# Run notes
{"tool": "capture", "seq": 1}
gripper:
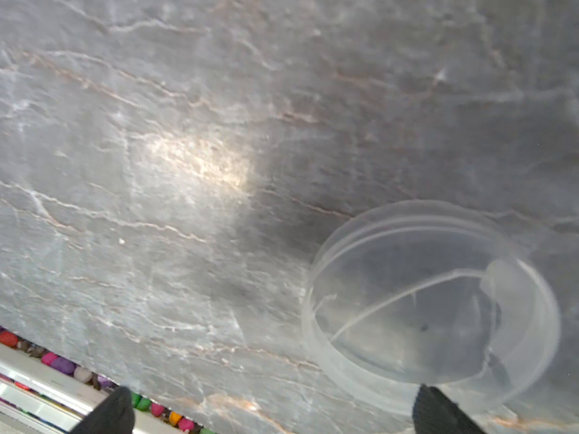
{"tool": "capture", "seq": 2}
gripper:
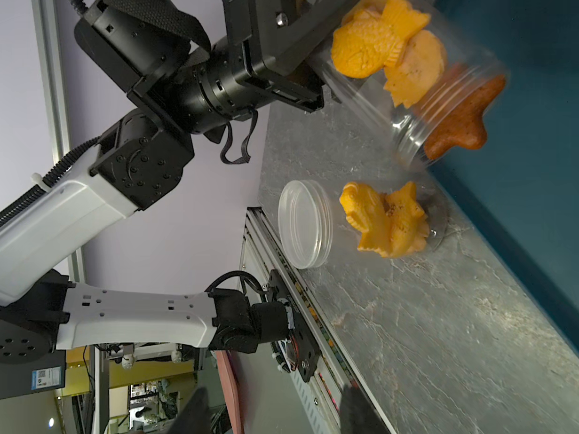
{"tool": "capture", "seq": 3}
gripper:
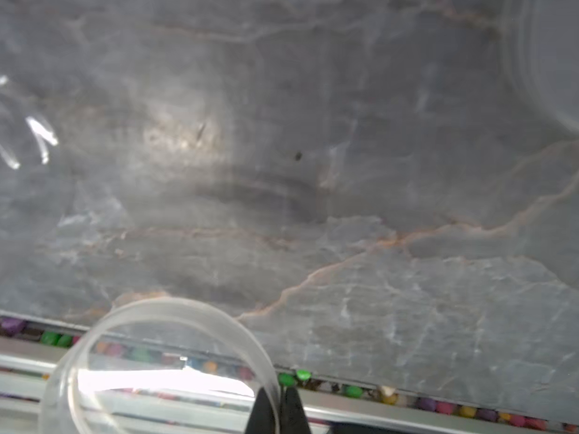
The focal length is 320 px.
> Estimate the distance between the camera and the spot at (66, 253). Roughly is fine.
Approximately 119 millimetres.
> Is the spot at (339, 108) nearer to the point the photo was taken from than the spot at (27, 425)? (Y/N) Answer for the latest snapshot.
Y
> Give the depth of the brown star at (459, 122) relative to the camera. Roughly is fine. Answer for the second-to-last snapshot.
Its depth is about 163 millimetres.
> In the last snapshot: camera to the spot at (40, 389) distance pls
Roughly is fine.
It's 175 millimetres away.
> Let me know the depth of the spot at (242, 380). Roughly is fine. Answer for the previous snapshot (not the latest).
It's about 844 millimetres away.
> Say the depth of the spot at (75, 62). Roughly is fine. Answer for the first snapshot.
89 millimetres, roughly.
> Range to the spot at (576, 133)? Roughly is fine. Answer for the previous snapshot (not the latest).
188 millimetres, roughly.
